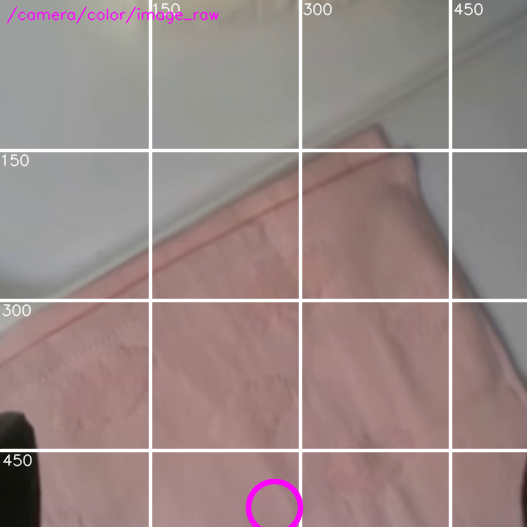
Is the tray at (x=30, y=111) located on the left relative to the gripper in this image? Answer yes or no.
Yes

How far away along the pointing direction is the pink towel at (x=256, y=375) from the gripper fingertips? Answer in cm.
13.8

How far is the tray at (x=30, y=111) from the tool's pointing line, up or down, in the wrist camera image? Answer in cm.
2.7 up

